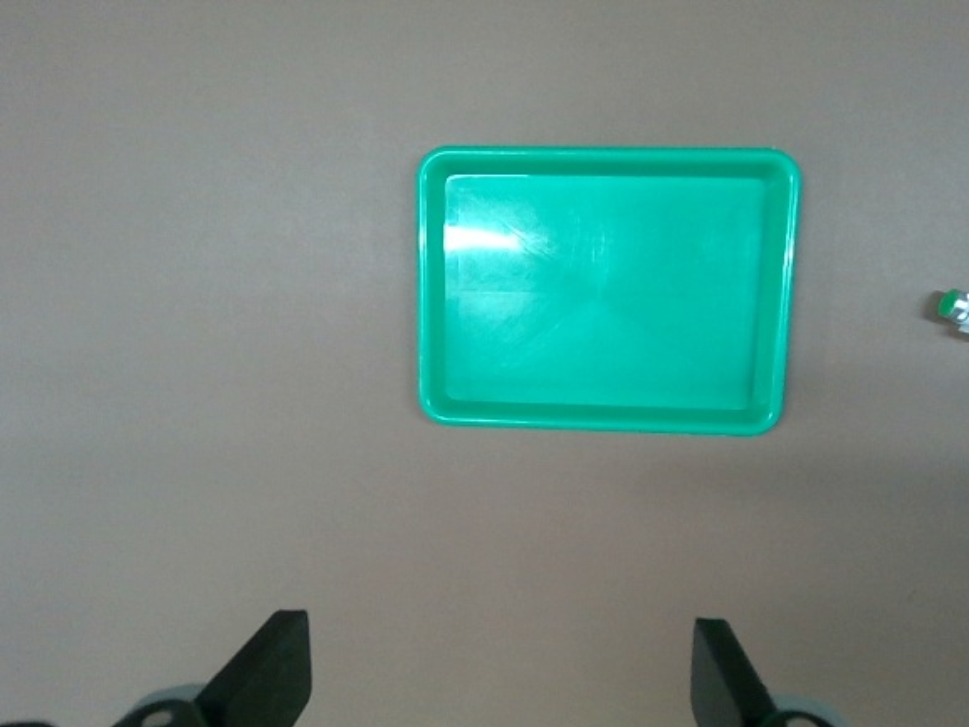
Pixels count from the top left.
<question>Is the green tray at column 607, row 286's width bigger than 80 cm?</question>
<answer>No</answer>
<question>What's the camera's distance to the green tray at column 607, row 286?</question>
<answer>24.0 in</answer>
